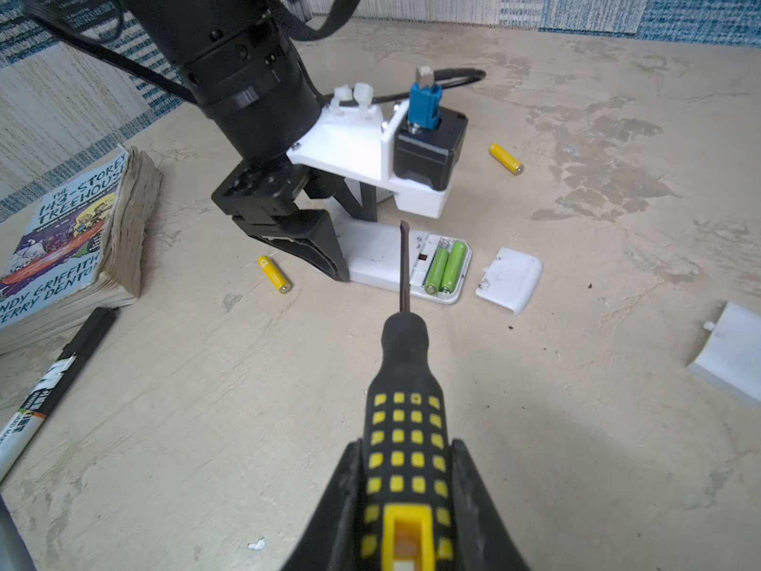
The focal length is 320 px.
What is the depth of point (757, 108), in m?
0.31
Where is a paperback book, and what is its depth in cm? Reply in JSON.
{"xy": [60, 257], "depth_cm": 30.0}
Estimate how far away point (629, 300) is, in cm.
22.3
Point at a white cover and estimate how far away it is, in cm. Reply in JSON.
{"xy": [510, 280], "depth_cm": 23.8}
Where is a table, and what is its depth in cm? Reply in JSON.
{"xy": [594, 445], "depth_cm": 17.9}
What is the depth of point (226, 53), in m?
0.15
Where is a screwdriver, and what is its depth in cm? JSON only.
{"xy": [404, 420], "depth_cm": 8.0}
